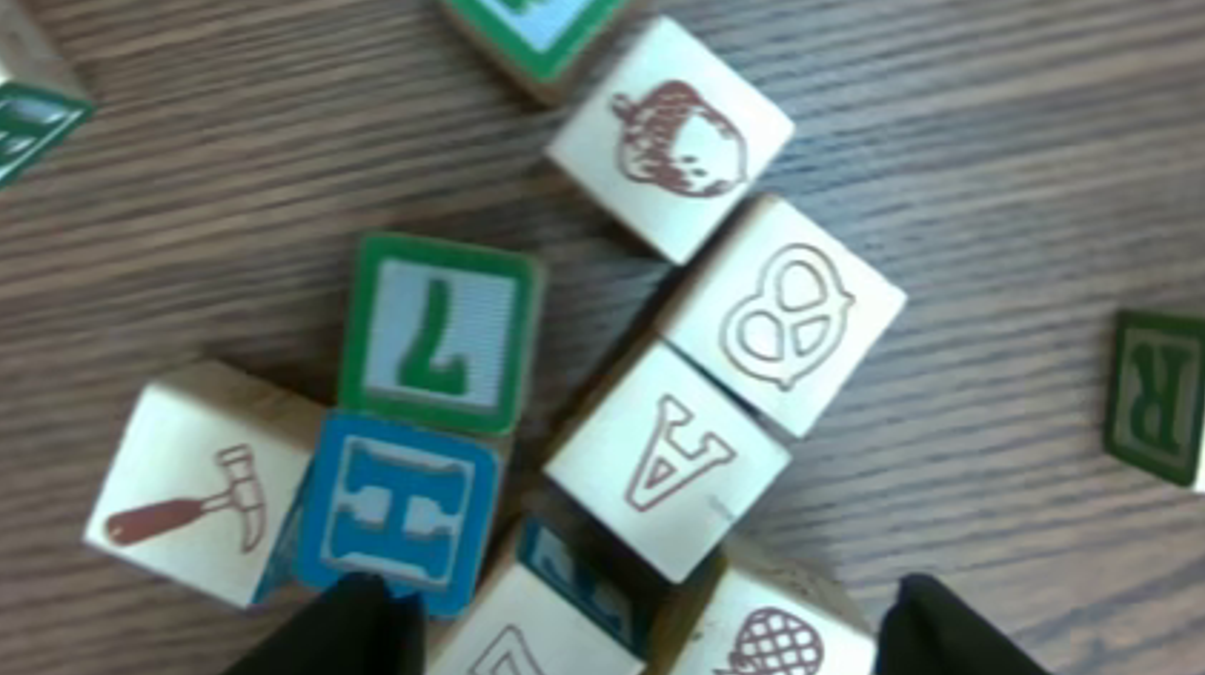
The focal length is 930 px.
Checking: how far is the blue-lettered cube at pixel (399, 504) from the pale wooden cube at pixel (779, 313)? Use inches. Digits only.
2.8
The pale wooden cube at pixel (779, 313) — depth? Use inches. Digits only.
6.0
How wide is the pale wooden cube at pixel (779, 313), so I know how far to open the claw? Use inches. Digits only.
1.2
